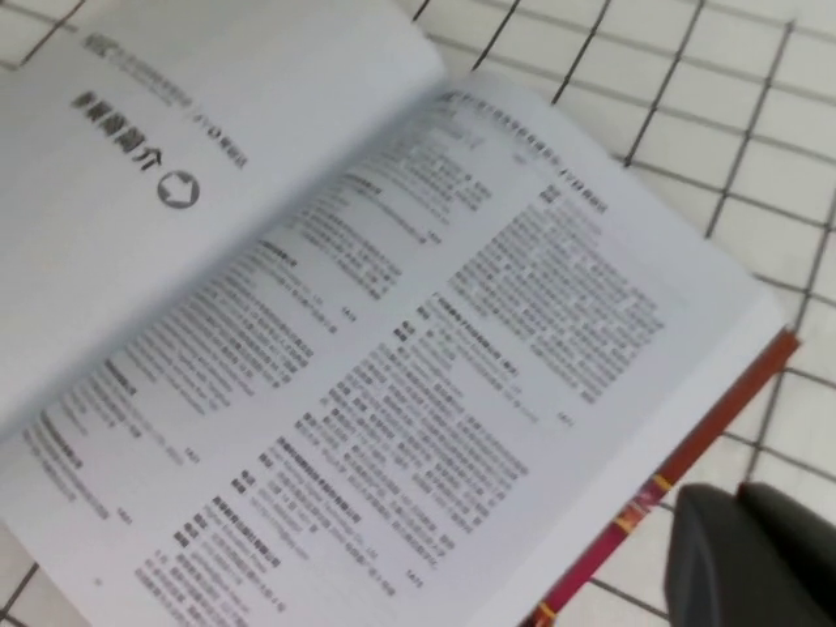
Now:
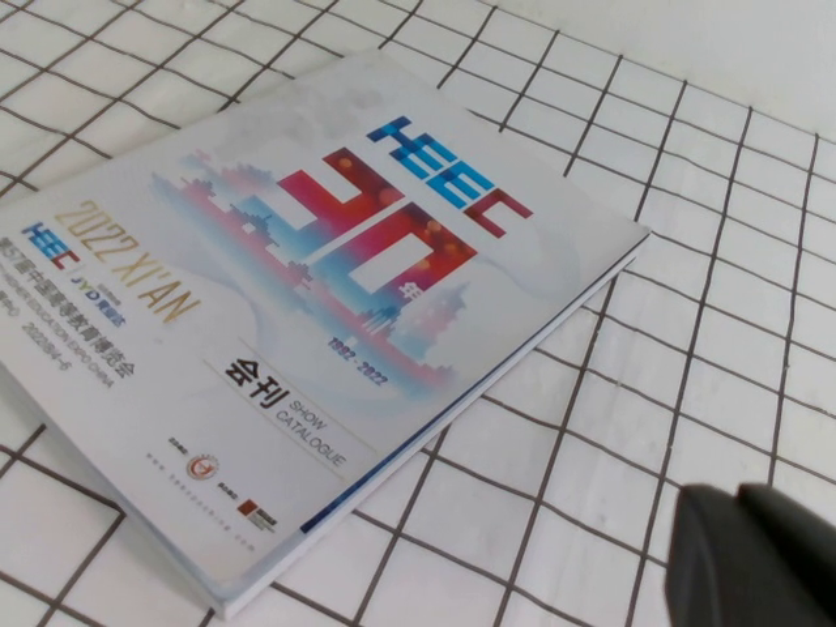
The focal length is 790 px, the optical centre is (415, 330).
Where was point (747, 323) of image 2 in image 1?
out of view
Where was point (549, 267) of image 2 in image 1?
[679, 387]
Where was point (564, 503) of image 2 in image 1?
out of view
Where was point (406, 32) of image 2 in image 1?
[513, 32]
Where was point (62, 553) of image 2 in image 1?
out of view
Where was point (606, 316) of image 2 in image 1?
[758, 448]
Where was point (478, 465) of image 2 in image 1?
out of view
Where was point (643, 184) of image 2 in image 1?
[825, 225]
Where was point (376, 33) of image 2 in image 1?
[475, 42]
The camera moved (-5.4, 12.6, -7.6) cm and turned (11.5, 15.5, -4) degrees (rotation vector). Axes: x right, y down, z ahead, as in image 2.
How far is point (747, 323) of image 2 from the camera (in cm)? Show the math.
Same point in image 1: out of view, so can't triangulate
Depth by eye ≈ 42.3 cm
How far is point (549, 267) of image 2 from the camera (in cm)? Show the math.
Same point in image 1: (679, 387)
Lens distortion: small
Without the rotation = (679, 387) rotated by (-11.5, -15.5, 4) degrees = (451, 556)
Parallax in y = 556 − 267 = 289 px
Pixels from centre = 556 − 330 = 226 px
Depth = (focal length × move down − pixels from centre × move ahead) ÷ parallax = (790 × 12.6 − 226 × (-7.6)) ÷ 289 = (9954 − (-1717.6)) ÷ 289 = 11671.6 ÷ 289 = 40.4 cm
